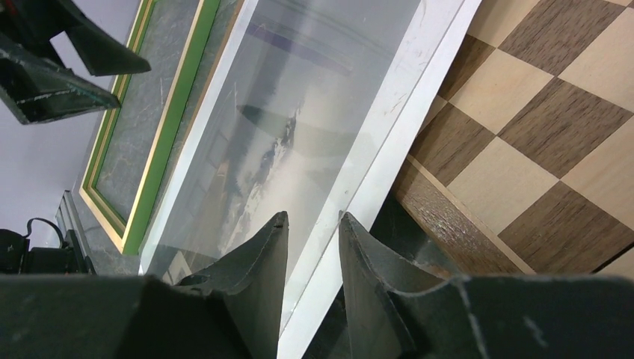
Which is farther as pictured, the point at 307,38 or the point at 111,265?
the point at 111,265

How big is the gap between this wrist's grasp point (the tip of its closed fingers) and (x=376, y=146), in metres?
0.054

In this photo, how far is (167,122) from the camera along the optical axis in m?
0.420

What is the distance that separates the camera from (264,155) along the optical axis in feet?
0.833

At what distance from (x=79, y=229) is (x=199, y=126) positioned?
1.555 feet

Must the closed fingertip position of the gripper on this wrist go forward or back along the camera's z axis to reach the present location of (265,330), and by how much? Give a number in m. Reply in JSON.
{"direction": "back", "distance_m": 0.066}

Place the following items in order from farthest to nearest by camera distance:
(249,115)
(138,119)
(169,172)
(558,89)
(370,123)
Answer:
(138,119) → (169,172) → (249,115) → (370,123) → (558,89)

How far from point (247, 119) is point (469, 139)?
19.8 cm

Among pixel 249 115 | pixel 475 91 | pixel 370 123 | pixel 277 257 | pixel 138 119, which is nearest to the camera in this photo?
pixel 277 257

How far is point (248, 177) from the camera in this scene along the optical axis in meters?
0.265

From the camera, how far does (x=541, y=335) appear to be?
3.0 cm

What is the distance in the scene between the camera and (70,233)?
0.664 metres

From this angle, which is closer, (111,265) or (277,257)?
(277,257)

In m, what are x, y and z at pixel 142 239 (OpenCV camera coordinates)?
(-0.229, 0.078, 0.425)

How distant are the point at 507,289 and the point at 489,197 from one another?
4.53 inches

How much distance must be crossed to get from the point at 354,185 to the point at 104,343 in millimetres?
154

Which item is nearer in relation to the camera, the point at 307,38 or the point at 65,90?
the point at 307,38

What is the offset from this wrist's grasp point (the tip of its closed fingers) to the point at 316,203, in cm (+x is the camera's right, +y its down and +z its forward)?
(0.2, -0.4, 4.7)

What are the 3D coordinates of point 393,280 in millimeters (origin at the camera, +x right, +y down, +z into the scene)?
(17, 22, 71)

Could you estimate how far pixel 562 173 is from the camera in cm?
12.0

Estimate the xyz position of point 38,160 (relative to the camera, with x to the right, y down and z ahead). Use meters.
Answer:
(-0.677, -0.050, 0.781)

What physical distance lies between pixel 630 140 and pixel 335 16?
18.1 centimetres

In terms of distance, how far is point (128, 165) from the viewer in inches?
21.13

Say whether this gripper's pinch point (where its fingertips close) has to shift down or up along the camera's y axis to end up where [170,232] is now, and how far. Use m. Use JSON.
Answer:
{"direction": "down", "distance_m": 0.039}

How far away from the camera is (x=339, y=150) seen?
0.192m

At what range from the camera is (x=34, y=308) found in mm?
32

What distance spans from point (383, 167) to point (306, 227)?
64mm
